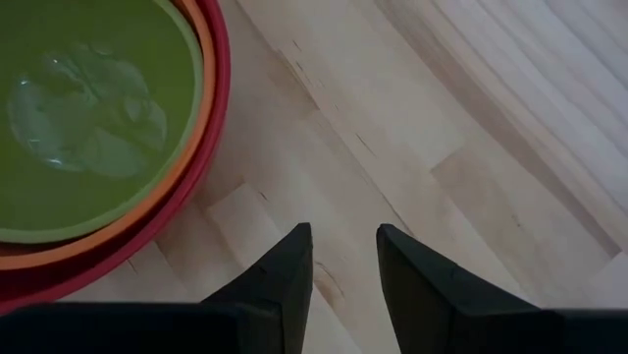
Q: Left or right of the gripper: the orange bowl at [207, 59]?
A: left
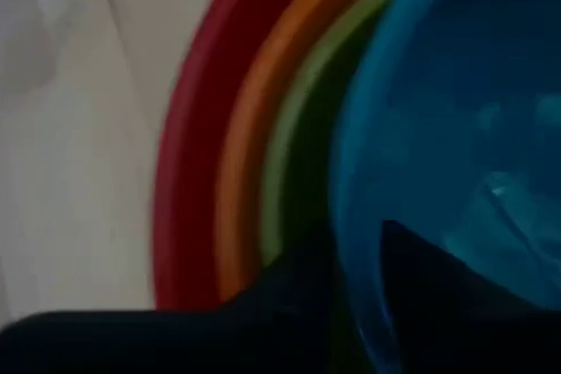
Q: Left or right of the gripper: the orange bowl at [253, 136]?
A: left
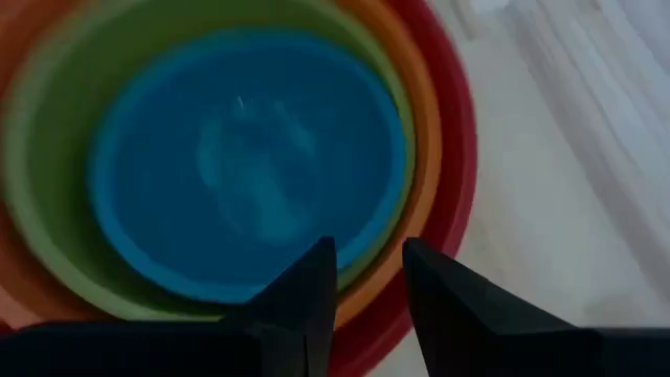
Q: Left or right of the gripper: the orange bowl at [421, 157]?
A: right
